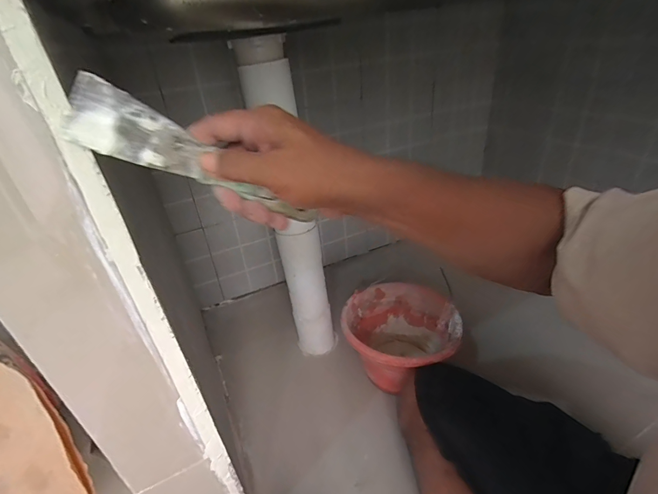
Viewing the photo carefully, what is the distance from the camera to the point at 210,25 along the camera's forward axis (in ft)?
1.431

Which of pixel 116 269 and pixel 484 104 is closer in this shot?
pixel 116 269

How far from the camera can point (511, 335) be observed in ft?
2.845

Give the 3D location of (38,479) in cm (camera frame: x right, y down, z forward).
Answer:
(-41.5, 33.2, 50.5)

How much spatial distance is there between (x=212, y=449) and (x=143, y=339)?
0.681 feet

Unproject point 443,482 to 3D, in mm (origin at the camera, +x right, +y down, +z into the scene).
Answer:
(166, 341, 512)

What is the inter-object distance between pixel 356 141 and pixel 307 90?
0.656ft

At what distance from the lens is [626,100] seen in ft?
2.908

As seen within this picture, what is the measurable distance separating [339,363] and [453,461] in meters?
0.374

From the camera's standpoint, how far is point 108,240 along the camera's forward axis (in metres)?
0.298

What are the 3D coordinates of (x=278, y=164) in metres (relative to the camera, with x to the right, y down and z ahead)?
(-0.038, -0.061, 0.260)

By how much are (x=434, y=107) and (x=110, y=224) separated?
1.042 m

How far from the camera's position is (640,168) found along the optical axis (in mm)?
935

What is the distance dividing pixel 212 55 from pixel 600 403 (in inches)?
43.34

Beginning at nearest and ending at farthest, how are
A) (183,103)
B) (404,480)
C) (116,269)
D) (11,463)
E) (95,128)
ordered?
(95,128), (116,269), (11,463), (404,480), (183,103)

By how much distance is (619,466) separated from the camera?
49.0cm

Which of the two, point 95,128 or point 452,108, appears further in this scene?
point 452,108

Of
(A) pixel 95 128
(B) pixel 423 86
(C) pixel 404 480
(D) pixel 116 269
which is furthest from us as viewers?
(B) pixel 423 86

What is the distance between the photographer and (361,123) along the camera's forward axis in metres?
1.010

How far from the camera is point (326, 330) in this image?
86.7cm

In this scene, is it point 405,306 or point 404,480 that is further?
point 405,306

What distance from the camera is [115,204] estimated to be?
291mm

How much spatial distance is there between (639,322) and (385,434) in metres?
0.578
